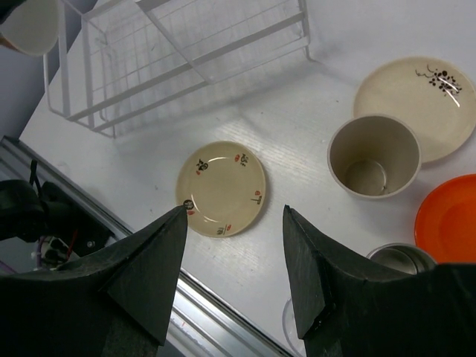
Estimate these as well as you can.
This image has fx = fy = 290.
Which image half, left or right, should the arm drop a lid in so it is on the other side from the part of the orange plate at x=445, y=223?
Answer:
left
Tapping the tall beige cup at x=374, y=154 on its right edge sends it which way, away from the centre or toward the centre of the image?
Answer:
toward the centre
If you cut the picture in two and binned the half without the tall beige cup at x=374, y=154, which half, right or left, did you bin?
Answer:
left
